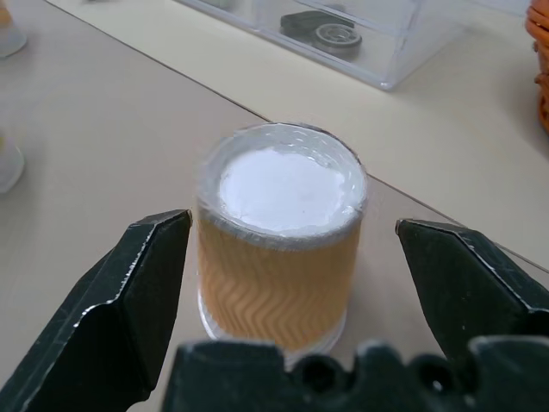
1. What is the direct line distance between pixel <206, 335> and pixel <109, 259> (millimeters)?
Roughly 95 millimeters.
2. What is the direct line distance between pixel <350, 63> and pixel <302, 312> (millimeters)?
Roughly 280 millimeters.
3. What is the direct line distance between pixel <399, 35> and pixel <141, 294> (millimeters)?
Roughly 298 millimeters.
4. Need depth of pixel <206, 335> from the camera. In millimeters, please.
Roughly 149 millimeters.
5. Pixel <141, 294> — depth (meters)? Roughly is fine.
About 0.06 meters from the camera.
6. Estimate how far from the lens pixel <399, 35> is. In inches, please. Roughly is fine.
Looks like 11 inches.
